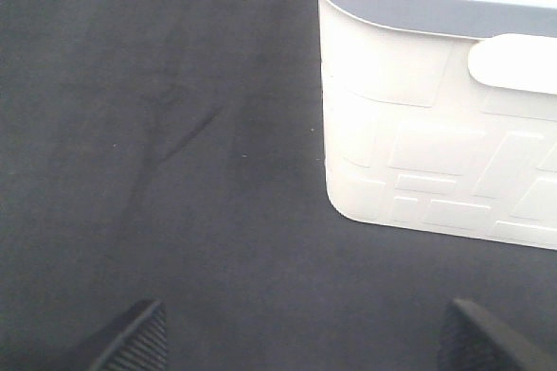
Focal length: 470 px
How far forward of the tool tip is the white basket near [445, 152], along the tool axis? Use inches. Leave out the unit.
6.5
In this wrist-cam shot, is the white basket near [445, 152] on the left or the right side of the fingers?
right
